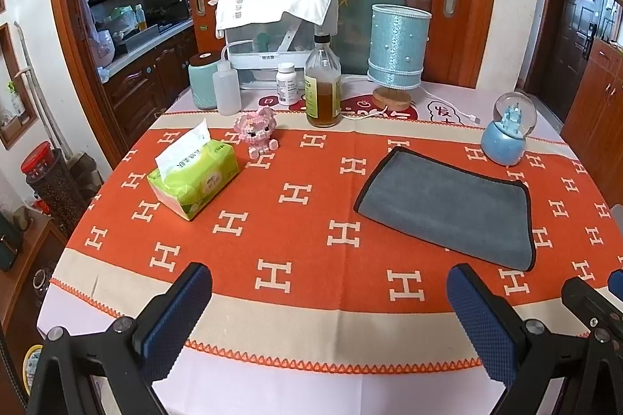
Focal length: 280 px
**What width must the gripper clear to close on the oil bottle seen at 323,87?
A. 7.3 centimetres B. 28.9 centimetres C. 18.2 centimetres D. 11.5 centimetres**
A

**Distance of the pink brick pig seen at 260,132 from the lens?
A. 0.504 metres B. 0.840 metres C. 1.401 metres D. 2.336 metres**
A

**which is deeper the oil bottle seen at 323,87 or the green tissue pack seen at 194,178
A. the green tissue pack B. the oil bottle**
B

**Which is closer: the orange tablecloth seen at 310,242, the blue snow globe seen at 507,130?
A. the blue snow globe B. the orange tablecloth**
B

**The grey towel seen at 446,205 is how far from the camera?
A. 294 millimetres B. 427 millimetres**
B

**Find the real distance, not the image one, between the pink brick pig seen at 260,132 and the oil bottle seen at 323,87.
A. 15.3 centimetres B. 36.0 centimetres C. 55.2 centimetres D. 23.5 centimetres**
A

